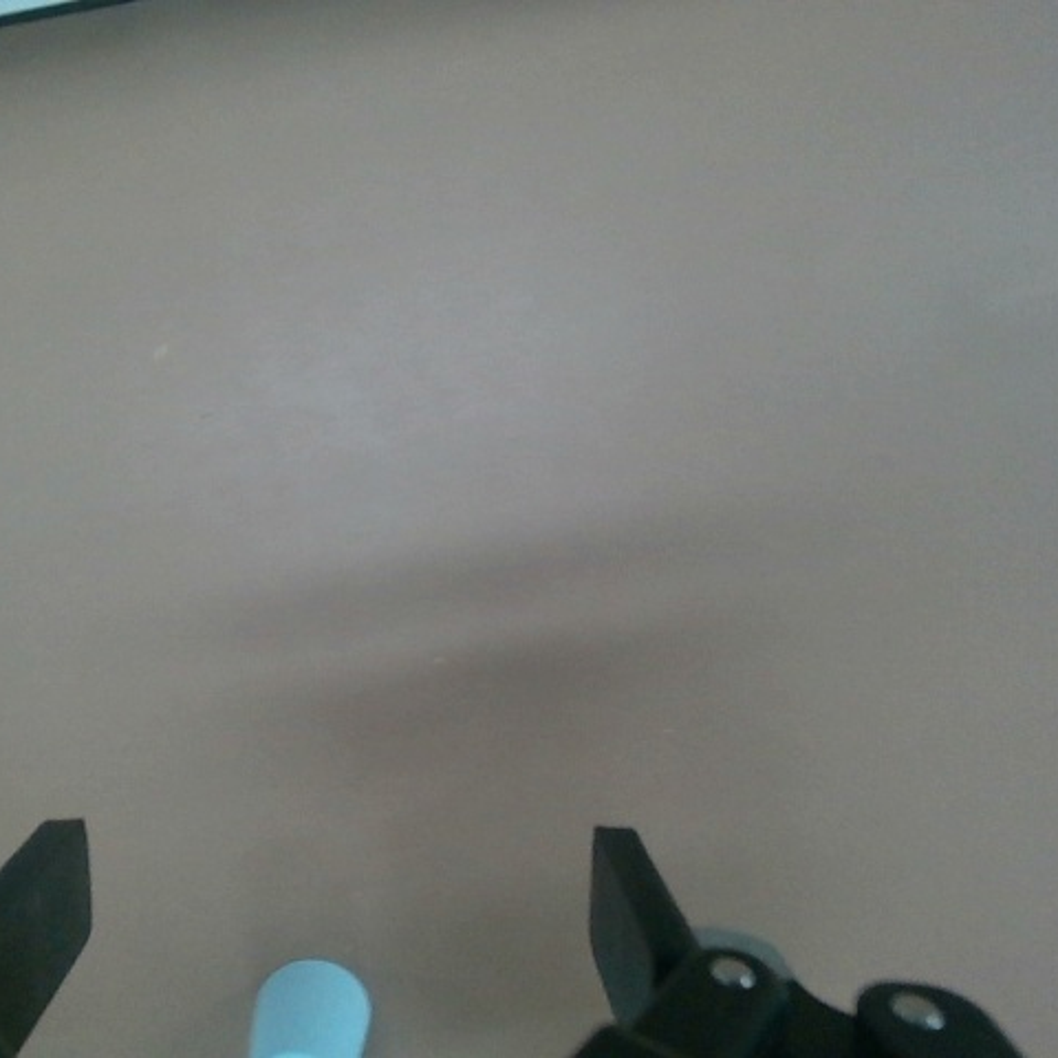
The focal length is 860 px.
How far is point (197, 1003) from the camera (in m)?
0.565
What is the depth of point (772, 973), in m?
0.104
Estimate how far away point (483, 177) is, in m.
0.519
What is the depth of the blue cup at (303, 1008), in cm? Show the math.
Physical size ≈ 7.5 cm
Edges: (254, 1008), (371, 1008)
Size in pixels = 371 - 254 = 117 px
Distance = focal length · physical size / size in pixels = 860 · 7.5 / 117 = 55.1 cm
